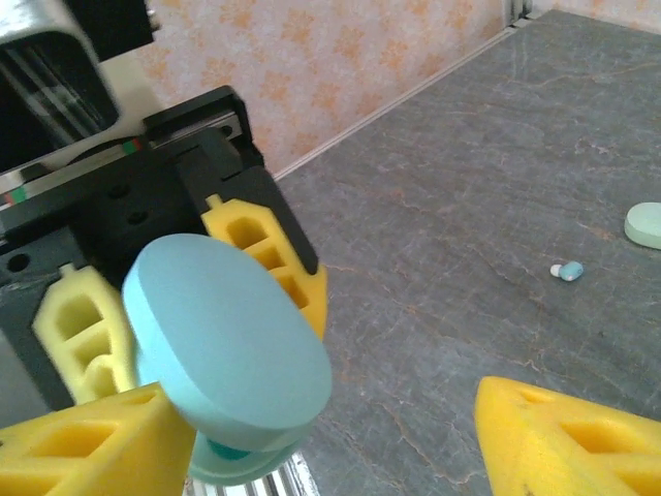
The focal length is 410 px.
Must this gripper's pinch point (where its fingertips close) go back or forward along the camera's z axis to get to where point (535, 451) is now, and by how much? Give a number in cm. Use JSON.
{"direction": "back", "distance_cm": 2.6}

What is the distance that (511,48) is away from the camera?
66.2 centimetres

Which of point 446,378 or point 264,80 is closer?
point 446,378

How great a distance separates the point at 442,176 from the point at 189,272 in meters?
0.49

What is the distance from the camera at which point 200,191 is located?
0.412 ft

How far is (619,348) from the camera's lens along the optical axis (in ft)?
1.13

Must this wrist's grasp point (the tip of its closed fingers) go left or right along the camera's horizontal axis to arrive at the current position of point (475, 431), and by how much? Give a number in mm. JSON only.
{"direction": "right", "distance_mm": 121}

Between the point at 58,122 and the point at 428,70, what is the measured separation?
0.77 m

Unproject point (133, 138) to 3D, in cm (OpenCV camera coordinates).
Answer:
(-7.2, -3.8, 14.4)

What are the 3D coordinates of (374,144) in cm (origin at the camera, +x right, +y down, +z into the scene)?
(6.2, -15.8, 63.3)

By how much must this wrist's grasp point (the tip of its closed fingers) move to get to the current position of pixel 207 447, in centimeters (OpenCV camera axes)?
(-3.1, 1.4, 0.3)

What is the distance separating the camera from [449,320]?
0.41m

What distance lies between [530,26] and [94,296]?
79.8 centimetres

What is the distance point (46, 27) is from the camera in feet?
0.27

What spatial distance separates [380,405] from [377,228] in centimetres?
22.3

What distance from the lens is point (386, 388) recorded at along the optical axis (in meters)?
0.40

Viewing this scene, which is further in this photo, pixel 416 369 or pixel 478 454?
pixel 416 369

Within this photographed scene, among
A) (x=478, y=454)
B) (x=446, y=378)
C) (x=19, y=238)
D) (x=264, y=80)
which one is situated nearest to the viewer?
(x=19, y=238)

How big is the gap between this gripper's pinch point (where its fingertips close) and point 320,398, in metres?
0.007

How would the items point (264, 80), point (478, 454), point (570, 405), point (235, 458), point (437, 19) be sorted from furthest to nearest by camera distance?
point (437, 19)
point (264, 80)
point (478, 454)
point (235, 458)
point (570, 405)

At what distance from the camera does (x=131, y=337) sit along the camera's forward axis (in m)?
0.10

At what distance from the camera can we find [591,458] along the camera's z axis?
59mm

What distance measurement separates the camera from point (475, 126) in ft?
1.89

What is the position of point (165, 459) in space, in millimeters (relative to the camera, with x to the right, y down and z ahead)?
(-33, 42, 78)

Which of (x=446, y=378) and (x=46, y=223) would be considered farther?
(x=446, y=378)

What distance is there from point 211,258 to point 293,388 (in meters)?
0.04

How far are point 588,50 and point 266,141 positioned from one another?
1.708ft
